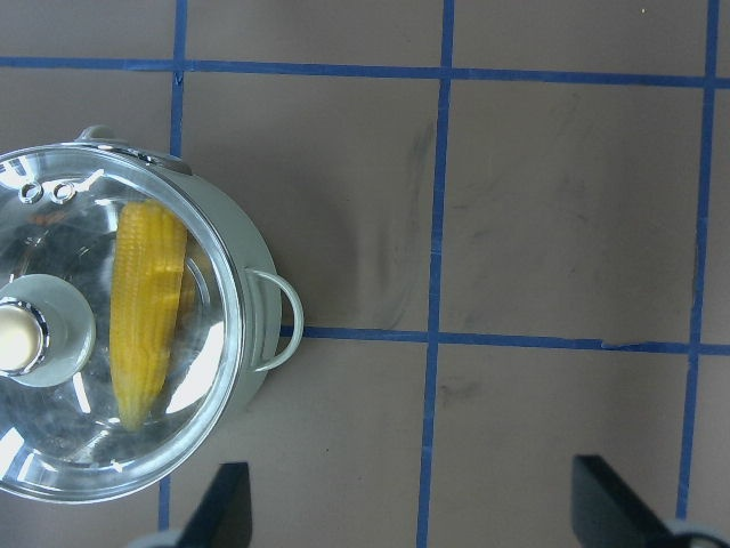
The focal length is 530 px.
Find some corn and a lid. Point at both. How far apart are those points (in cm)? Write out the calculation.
Corn: pixel (148, 320), depth ≈ 39.4 cm
Lid: pixel (67, 456), depth ≈ 38.8 cm
Offset across the image ≈ 11.6 cm
Depth offset = 39.4 − 38.8 = 0.6 cm
Distance = √(offset across the image² + depth offset²) = √(11.6² + 0.6²) = 11.6 cm
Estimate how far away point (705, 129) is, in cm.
46.7
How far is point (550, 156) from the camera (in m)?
0.471
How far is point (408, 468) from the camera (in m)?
0.486
